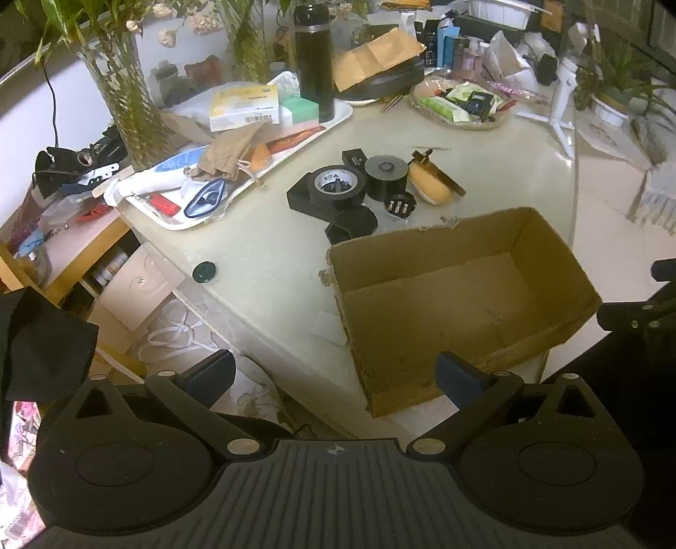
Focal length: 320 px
**Measure how far the spot at pixel <353, 52> and the spot at pixel <376, 159> are from each other. (Unit: millimeters) Answer in JSON.**
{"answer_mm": 332}

**Measure how far the spot at pixel <405, 528> and the spot at pixel <527, 358> are from each other. (Unit: millimeters) Answer in JSON.**
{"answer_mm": 279}

**Measure how far the spot at pixel <467, 145> and the spot at pixel <292, 264> are from each other. (Unit: millimeters) Answer in JSON.**
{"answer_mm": 387}

**Is it the case that the spot at pixel <353, 52> lies farther from the camera than the spot at pixel <292, 264>? Answer in JSON.**
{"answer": true}

**What's the distance to the spot at pixel <467, 145> from the camera position? (Unit: millimeters) Answer in JSON.**
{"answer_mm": 490}

